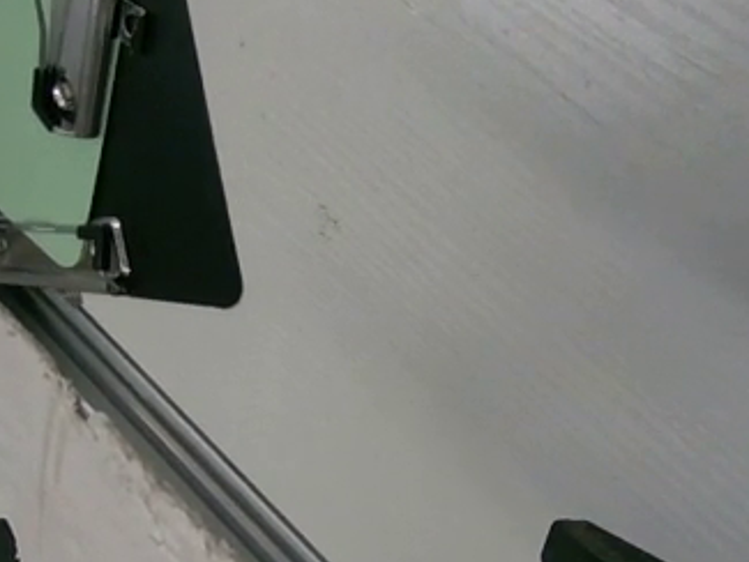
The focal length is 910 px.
If we cropped this photo down to only its left half, would the metal clip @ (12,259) still be in it?
yes
Would packing the metal clip away shrink the tally of items right of the gripper in the camera's view?
no
